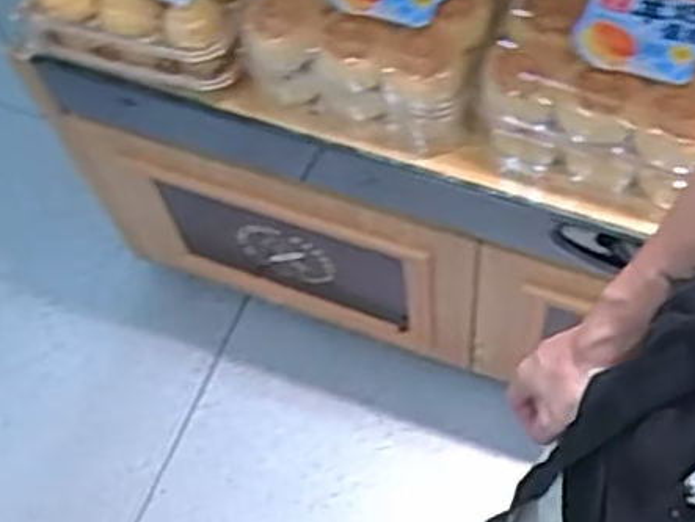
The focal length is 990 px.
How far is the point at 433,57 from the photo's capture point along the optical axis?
828 millimetres

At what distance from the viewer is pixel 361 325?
50.15 inches

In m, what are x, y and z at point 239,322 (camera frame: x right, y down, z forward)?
(-0.149, 0.084, 1.372)

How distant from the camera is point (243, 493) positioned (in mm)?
1300

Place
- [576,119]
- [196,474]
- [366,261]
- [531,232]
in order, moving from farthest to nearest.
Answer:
[196,474] > [366,261] > [531,232] > [576,119]

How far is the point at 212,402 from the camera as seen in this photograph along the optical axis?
1340mm

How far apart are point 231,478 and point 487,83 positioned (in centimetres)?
69.9

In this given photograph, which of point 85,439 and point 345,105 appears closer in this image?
point 345,105

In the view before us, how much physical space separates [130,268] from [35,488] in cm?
31.9

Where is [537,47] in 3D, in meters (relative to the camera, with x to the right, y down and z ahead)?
(0.163, -0.184, 0.845)

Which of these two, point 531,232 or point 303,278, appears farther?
point 303,278

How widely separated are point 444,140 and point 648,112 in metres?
0.178

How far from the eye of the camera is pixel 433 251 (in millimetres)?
1019

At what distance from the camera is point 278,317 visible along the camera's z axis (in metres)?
1.368

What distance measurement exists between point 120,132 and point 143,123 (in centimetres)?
6.0

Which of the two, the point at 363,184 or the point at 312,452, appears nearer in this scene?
the point at 363,184

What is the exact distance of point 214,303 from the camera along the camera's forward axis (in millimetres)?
1380

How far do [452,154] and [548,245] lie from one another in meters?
0.136

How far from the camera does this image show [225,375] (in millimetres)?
1351

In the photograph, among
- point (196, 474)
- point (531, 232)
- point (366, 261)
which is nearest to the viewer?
point (531, 232)

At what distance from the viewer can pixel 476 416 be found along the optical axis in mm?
1329

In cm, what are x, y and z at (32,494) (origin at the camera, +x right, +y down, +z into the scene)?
(-40.7, 30.2, 130.2)

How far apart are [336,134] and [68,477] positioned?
66.6cm
